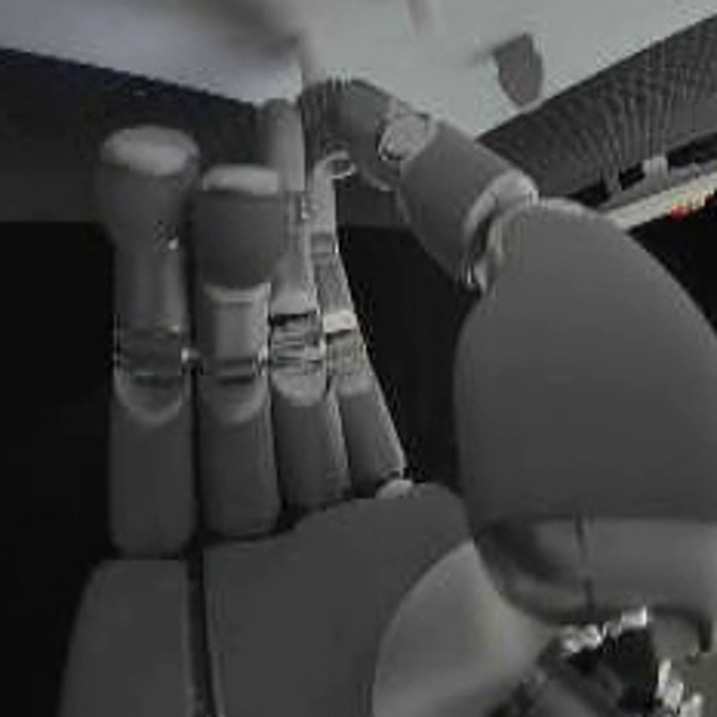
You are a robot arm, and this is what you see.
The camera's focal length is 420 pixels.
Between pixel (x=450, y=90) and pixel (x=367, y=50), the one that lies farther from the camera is pixel (x=450, y=90).
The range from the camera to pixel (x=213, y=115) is 6.0 inches.
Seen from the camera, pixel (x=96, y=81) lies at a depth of 4.3 inches.
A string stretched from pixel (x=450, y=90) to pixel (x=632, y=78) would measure 5.7 inches.
